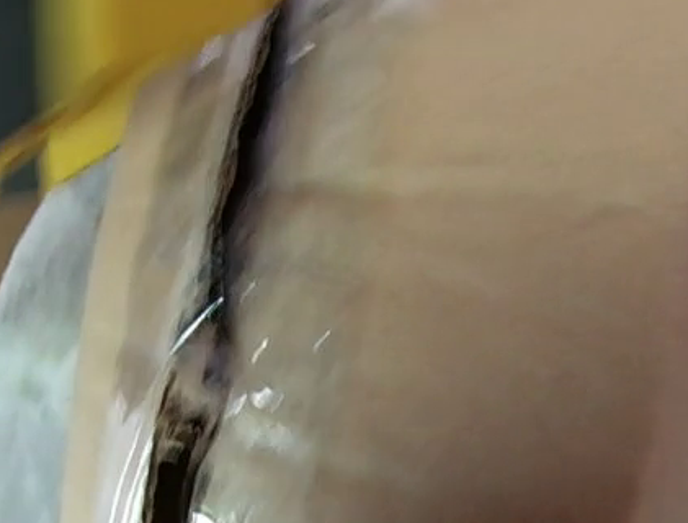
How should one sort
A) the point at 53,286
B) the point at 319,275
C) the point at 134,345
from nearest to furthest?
the point at 319,275
the point at 134,345
the point at 53,286

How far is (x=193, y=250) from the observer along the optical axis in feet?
0.394

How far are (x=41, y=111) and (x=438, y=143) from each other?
0.049 m

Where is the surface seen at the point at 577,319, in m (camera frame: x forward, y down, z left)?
(0.073, 0.006, -0.026)

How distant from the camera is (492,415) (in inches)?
2.99

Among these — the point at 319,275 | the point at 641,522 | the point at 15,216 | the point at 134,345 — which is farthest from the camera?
the point at 15,216

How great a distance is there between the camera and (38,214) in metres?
0.271

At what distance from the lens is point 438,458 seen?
0.258 ft

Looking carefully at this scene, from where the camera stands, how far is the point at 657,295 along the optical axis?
69mm

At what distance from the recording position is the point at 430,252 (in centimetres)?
8.4

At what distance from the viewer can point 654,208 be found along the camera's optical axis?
0.071m

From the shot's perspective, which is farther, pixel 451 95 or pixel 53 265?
pixel 53 265

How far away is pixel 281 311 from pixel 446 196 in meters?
0.031

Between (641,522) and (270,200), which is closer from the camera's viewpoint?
(641,522)

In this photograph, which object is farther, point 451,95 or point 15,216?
point 15,216

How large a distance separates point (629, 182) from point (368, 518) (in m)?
0.052

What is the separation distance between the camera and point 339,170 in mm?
98

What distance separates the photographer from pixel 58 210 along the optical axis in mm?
270

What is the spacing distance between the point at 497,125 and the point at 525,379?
0.031 m

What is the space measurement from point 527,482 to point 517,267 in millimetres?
25

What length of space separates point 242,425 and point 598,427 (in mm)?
55

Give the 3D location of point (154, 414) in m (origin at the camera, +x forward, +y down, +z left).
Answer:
(0.119, 0.027, 0.035)

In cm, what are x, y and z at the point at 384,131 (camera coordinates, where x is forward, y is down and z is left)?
(9.3, -1.8, -0.5)
